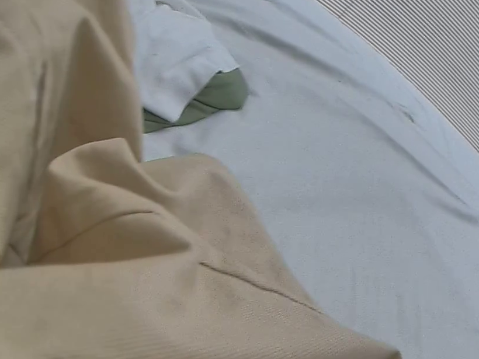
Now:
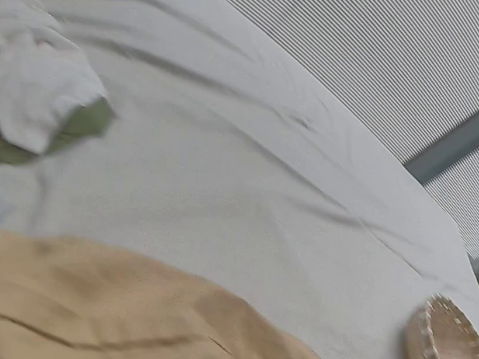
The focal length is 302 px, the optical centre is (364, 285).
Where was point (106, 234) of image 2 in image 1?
[271, 219]
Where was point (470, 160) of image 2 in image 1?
out of view
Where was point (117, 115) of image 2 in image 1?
[251, 90]
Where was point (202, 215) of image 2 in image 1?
[358, 205]
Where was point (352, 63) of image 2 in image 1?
[435, 58]
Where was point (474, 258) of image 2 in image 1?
out of view
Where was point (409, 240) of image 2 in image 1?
out of view
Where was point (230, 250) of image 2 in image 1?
[389, 244]
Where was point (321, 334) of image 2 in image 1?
[473, 336]
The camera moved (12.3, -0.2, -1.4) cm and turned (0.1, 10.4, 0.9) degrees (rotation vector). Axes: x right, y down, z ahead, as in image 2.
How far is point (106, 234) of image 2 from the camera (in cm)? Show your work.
In image 1: (271, 219)
Lens distortion: too large to triangulate
Estimated depth ≈ 22.0 cm
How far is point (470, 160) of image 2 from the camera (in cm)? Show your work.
In image 1: out of view, so can't triangulate
Estimated depth ≈ 130.6 cm
